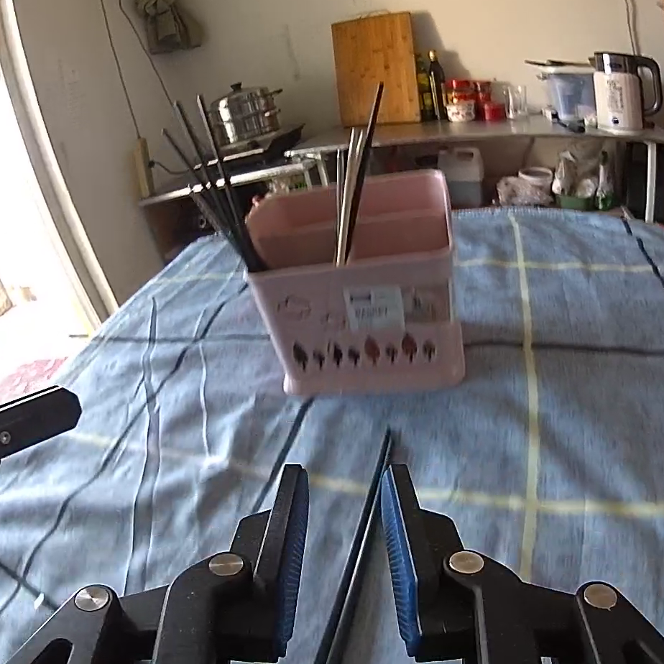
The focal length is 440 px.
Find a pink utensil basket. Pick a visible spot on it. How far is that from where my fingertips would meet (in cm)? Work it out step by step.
Where the fingertips would meet: at (345, 490), depth ≈ 12.9 cm
Pink utensil basket: at (370, 325), depth ≈ 31.0 cm
Forward = object depth - fingertip depth = 31.0 - 12.9 = 18.1 cm
Right of the fingertips ≈ 1.9 cm
Down from the fingertips ≈ -6.7 cm
Distance = sqrt(forward^2 + right^2 + down^2) = sqrt(18.1^2 + 1.9^2 + (-6.7)^2) = 19.4 cm
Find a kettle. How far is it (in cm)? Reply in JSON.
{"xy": [621, 111], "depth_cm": 85.4}
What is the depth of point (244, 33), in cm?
138.7
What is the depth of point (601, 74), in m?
0.84
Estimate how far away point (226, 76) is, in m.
1.52
